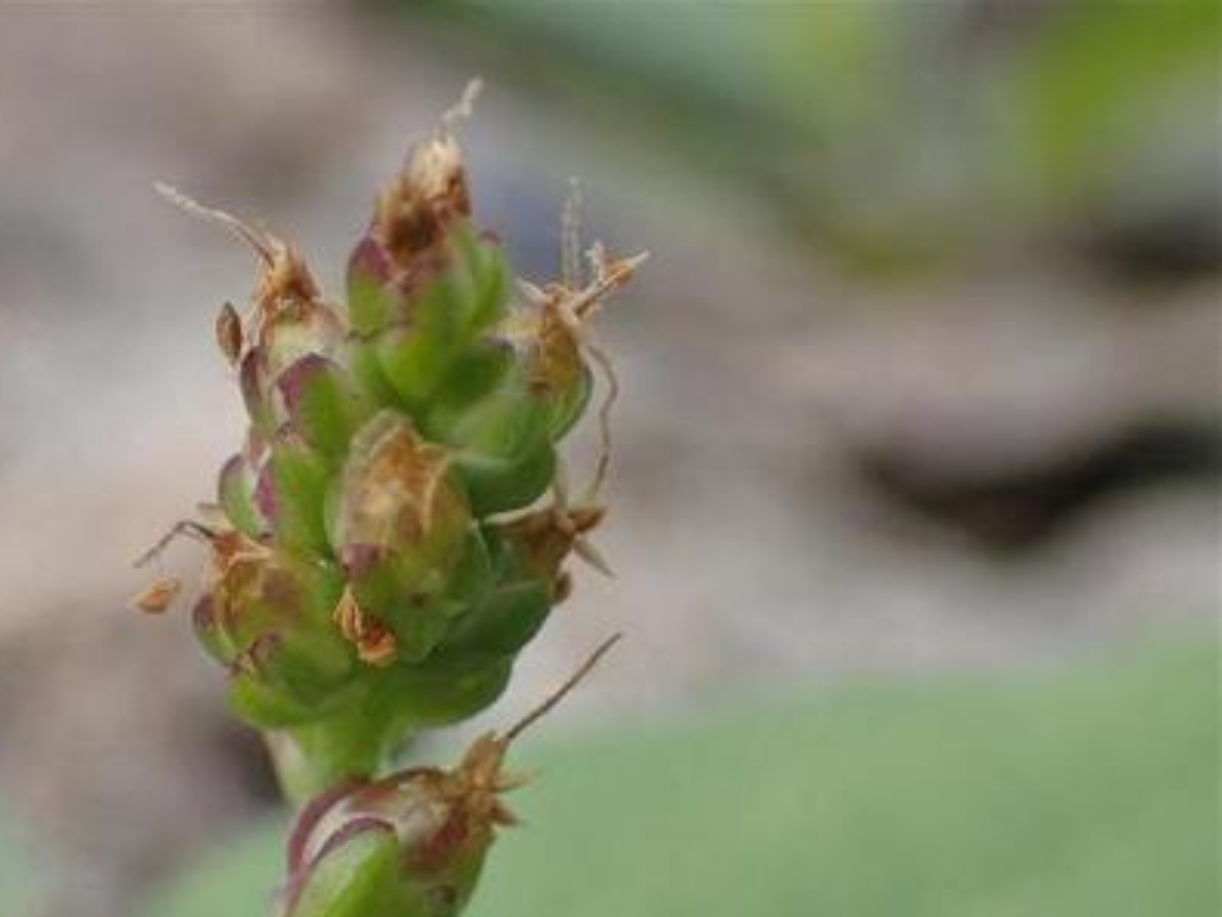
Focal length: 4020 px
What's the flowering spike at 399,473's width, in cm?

0.6 cm

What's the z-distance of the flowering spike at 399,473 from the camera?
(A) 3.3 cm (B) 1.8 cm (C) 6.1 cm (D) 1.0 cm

(C)

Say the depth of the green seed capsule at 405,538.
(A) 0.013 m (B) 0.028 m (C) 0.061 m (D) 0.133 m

(C)

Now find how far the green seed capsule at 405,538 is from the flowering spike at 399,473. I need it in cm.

0.1 cm

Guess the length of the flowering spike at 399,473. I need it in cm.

1.1 cm

